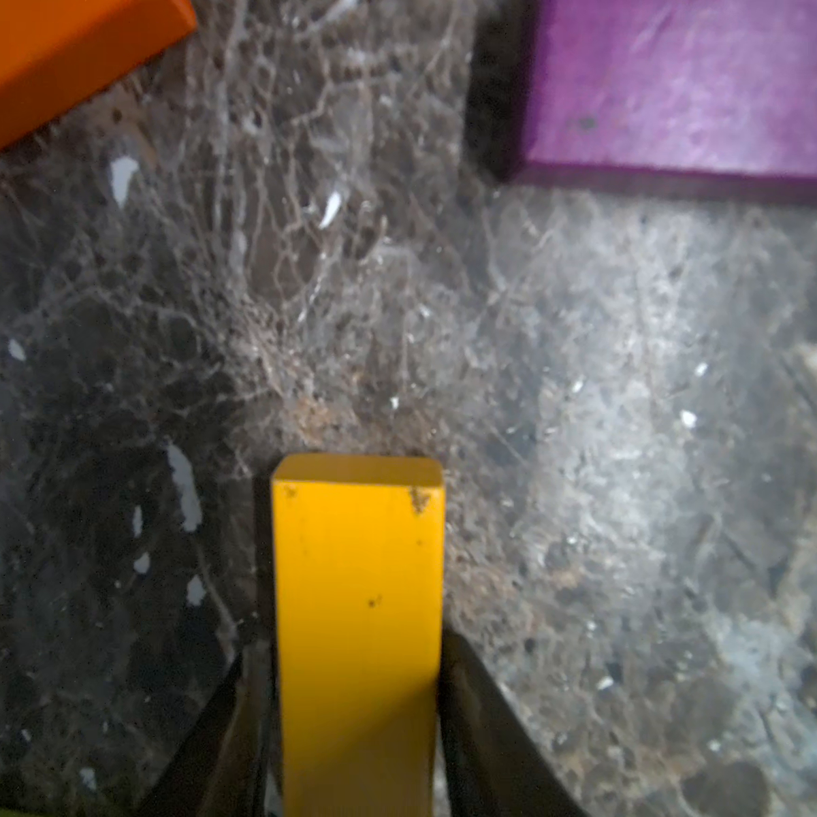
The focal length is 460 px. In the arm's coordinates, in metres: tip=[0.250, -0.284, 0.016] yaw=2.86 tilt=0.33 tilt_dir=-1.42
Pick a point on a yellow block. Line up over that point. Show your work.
Yellow block: pixel (355, 601)
Where the gripper would land: (347, 655)
Gap right in the image ~ 0.004 m
Gap up in the image ~ 0.020 m
Image right, in the arm's axes = (cos(yaw), sin(yaw)) = (cos(2.86), sin(2.86)) = (-0.961, 0.278)
Image up, in the arm's axes = (-sin(yaw), cos(yaw)) = (-0.278, -0.961)
Move = gap right * image right + gap up * image up = 0.004 * (-0.961, 0.278) + 0.020 * (-0.278, -0.961) = (-0.009, -0.018) m
Goal = tip + move = (0.250, -0.284) + (-0.009, -0.018) = (0.241, -0.302) m
Distance to move = sqrt((-0.009)**2 + (-0.018)**2) = 0.02012 m
Already lined up (within 0.02 m)? 0.02012 >= 0.02, so no
